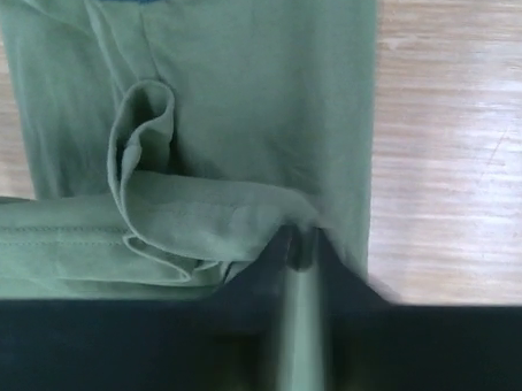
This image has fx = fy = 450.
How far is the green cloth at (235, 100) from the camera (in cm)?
24.1
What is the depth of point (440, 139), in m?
0.22
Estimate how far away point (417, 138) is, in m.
0.22
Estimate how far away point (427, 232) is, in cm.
23.9
